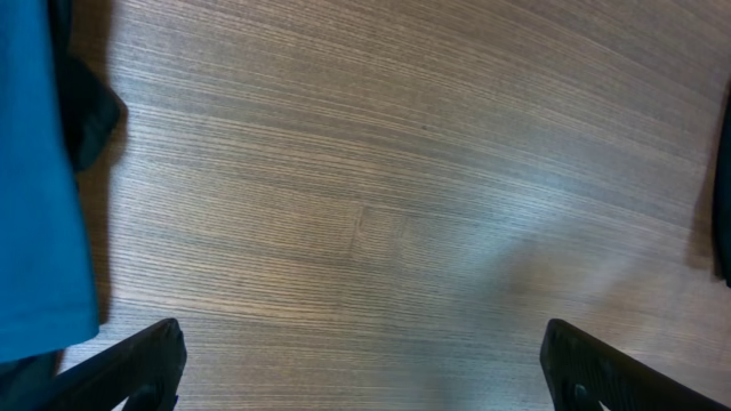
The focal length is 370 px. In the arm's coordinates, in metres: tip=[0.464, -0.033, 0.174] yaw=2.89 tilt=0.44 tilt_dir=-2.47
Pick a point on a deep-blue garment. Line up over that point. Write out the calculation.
Deep-blue garment: at (49, 317)
Where the gripper would land: (295, 226)
Gap right in the image ~ -0.148 m
Gap up in the image ~ -0.047 m
Image right, in the arm's axes = (cos(yaw), sin(yaw)) = (cos(2.89), sin(2.89)) = (-0.969, 0.249)
Image up, in the arm's axes = (-sin(yaw), cos(yaw)) = (-0.249, -0.969)
Move = gap right * image right + gap up * image up = -0.148 * (-0.969, 0.249) + (-0.047) * (-0.249, -0.969) = (0.155, 0.009) m
New position = tip + move = (0.464, -0.033) + (0.155, 0.009) = (0.619, -0.024) m
Distance to move = sqrt(0.155**2 + 0.009**2) = 0.155 m
Lined up before moving (within 0.02 m)? 0.155 >= 0.02, so no
